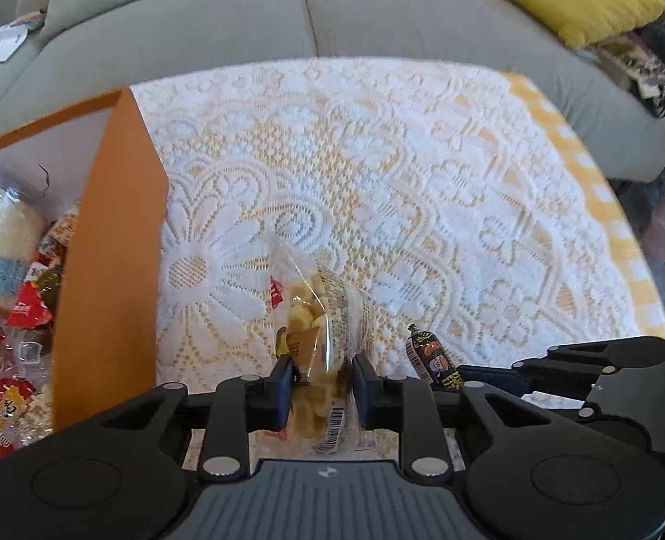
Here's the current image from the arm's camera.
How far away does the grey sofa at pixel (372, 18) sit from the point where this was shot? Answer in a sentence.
Seen from the camera, the grey sofa at pixel (372, 18) lies at a depth of 51.4 cm.
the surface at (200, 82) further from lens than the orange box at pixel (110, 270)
yep
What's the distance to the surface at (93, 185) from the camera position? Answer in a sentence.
Along the camera's viewing axis, the surface at (93, 185) is 16.7 cm out.
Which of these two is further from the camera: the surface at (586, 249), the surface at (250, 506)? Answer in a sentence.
Of the surface at (586, 249) and the surface at (250, 506), the camera is farther from the surface at (586, 249).
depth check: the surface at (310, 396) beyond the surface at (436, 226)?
nope
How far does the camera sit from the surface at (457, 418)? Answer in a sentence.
The surface at (457, 418) appears at a camera distance of 8.7 cm.
